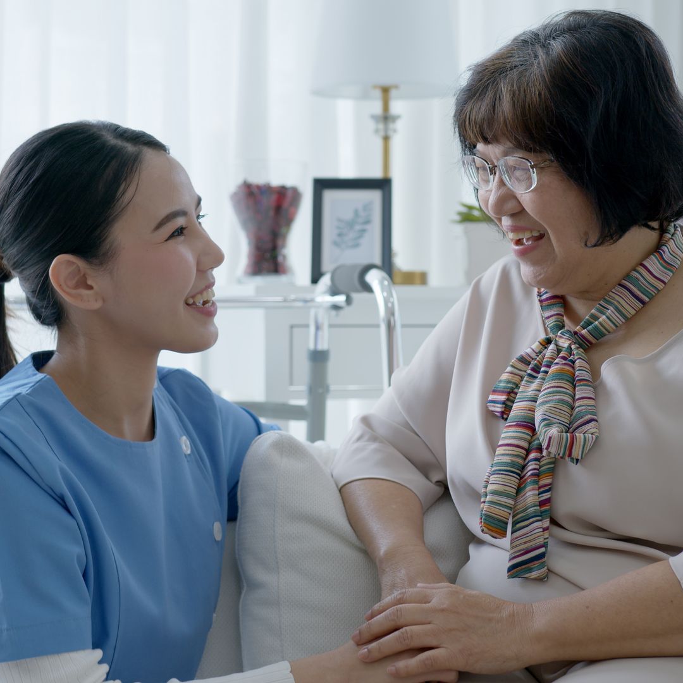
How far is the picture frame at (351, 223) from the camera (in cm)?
244.7
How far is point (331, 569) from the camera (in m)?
1.250
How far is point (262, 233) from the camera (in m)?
2.363
